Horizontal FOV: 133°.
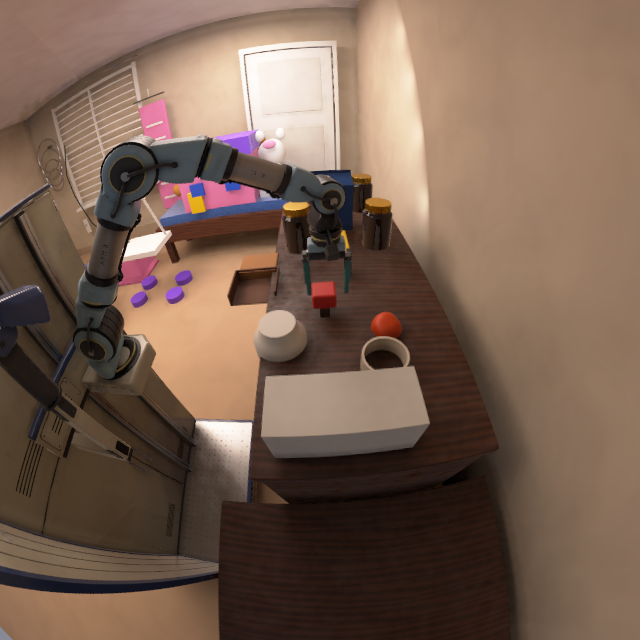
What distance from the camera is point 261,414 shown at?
61.0 cm

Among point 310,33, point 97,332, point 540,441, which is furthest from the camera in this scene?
point 310,33

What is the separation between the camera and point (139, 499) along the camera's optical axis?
70.5cm

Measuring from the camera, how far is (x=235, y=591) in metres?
0.489

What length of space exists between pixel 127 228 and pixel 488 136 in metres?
1.022

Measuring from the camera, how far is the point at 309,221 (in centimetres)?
54.6

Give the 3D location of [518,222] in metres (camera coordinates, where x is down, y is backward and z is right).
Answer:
(-0.280, -0.615, 0.569)

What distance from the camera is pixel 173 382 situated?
1.697m

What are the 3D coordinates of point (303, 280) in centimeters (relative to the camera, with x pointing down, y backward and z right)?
(-13.9, -96.2, -5.8)

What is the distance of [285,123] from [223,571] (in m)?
3.497

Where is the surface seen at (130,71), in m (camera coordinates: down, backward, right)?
(-3.005, -1.776, -2.292)

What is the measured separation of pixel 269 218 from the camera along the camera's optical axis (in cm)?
251.0

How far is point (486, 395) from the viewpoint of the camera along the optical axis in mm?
851

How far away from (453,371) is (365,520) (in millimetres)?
502

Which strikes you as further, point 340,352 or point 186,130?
point 186,130

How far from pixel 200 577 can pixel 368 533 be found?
50.3 cm

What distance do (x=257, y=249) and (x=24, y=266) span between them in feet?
8.389

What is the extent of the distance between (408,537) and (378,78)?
9.045 ft

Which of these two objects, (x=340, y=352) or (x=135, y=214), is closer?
(x=135, y=214)

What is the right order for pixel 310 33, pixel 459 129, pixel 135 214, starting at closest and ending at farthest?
pixel 135 214
pixel 459 129
pixel 310 33

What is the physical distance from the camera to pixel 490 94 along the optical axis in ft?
1.796

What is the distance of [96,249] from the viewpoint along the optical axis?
0.374 m
